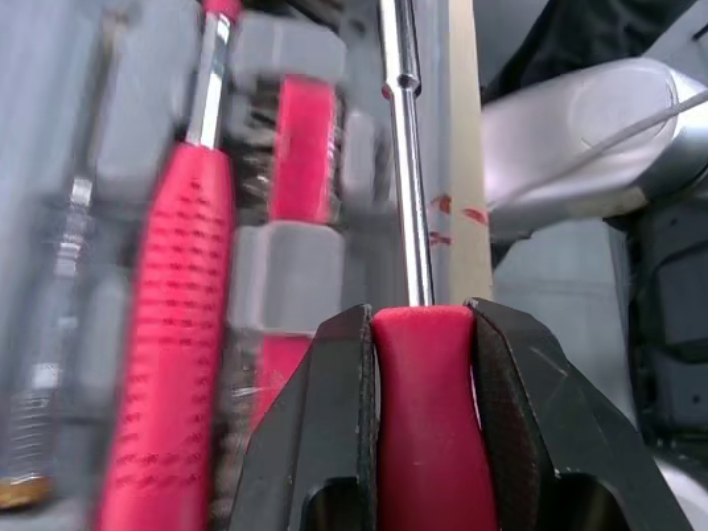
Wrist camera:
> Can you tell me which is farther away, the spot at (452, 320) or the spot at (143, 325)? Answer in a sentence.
Of the spot at (452, 320) and the spot at (143, 325), the more distant from the viewpoint is the spot at (143, 325).
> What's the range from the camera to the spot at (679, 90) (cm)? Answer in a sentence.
Looking through the camera, the spot at (679, 90) is about 27.0 centimeters away.
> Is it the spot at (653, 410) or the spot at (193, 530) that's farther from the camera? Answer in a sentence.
For the spot at (653, 410) versus the spot at (193, 530), the deeper object is the spot at (653, 410).
